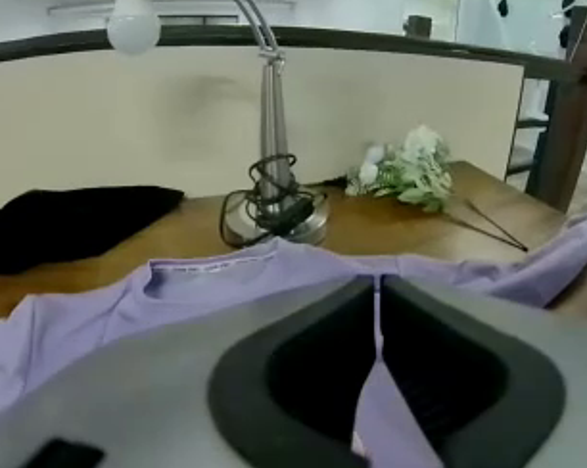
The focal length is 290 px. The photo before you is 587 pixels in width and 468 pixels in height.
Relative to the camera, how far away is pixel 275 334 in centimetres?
8.0

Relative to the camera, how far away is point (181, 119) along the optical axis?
17.20 inches

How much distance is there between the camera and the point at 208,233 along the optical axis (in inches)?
17.30

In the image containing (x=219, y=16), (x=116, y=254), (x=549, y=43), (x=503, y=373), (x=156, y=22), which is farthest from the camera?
(x=219, y=16)

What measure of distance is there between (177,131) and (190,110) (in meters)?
0.04

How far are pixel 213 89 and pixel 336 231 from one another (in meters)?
0.29

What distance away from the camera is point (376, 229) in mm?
424

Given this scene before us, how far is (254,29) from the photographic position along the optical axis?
11.05 inches

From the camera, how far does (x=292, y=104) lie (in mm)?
451

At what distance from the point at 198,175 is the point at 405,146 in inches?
13.92

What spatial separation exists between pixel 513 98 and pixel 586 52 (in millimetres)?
655

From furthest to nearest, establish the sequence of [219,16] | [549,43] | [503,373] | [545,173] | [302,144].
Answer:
[219,16] → [549,43] → [545,173] → [302,144] → [503,373]

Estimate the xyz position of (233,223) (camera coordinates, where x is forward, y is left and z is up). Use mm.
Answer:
(411, 82, 13)

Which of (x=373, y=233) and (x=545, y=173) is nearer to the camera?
(x=373, y=233)

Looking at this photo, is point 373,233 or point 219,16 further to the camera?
point 219,16

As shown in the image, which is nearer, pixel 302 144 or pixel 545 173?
pixel 302 144

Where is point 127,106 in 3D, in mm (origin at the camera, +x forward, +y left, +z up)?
(410, 267, 176)

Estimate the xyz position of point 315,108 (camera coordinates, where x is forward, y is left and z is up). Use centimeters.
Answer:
(46.2, -3.2, 21.1)

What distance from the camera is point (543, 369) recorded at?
0.05 m

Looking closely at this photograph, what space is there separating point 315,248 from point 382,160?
21.5cm

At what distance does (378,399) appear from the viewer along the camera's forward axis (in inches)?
8.87

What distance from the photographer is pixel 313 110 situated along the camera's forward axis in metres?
0.46

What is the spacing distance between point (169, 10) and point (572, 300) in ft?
20.95
